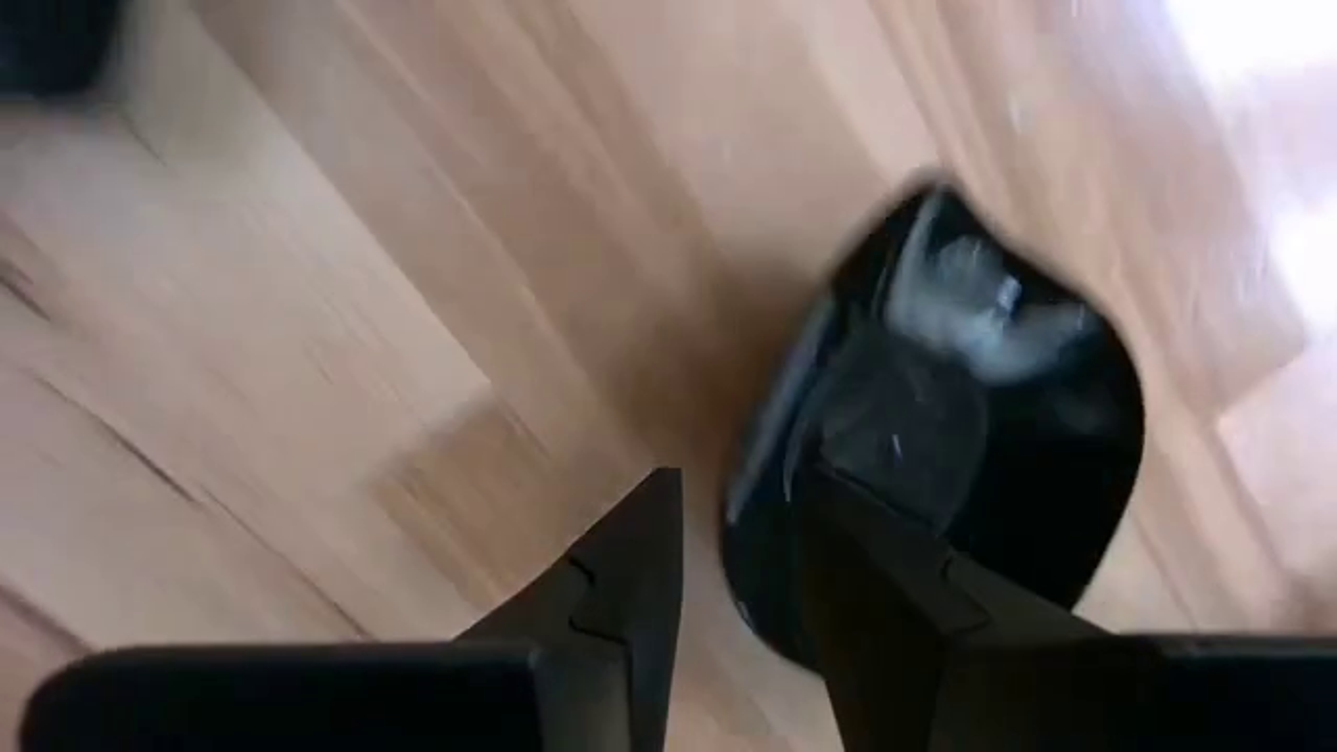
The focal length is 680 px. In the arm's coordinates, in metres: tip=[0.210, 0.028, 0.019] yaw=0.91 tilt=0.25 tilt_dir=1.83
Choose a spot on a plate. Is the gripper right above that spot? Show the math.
Plate: pixel (982, 448)
Where the gripper would land: (743, 486)
Gap right in the picture ≈ 0.048 m
Gap up in the picture ≈ 0.002 m
Picture right, in the arm's axes = (cos(yaw), sin(yaw)) = (cos(0.91), sin(0.91)) = (0.614, 0.790)
Picture up, in the arm's axes = (-sin(yaw), cos(yaw)) = (-0.790, 0.614)
Move = gap right × picture right + gap up × picture up = 0.048 × (0.614, 0.790) + 0.002 × (-0.790, 0.614) = (0.028, 0.039) m
Target = tip + move = (0.210, 0.028) + (0.028, 0.039) = (0.238, 0.067) m
Length of the move = √(0.028² + 0.039²) = 0.048 m
Lined up (within 0.02 m)? 0.048 ≥ 0.02, so no
